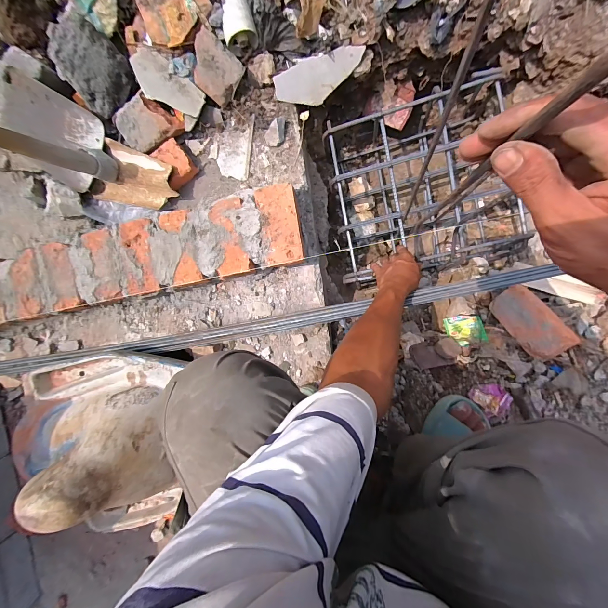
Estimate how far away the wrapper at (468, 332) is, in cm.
65.8
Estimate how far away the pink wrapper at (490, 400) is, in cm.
59.0
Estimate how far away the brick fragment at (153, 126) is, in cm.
61.7
